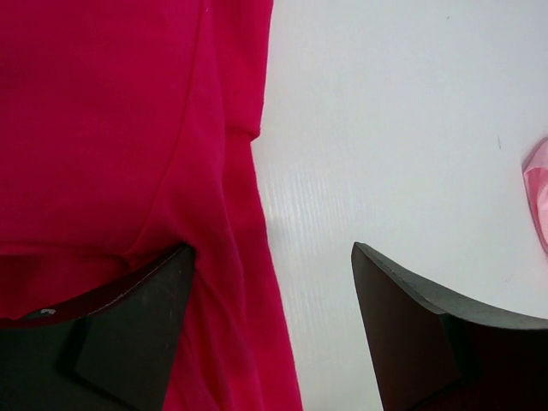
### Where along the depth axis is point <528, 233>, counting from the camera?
37.7cm

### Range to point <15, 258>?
11.3cm

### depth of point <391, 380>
10.1cm

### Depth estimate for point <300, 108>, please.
19.8cm

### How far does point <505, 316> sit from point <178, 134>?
11.9cm

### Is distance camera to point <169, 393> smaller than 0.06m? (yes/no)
no

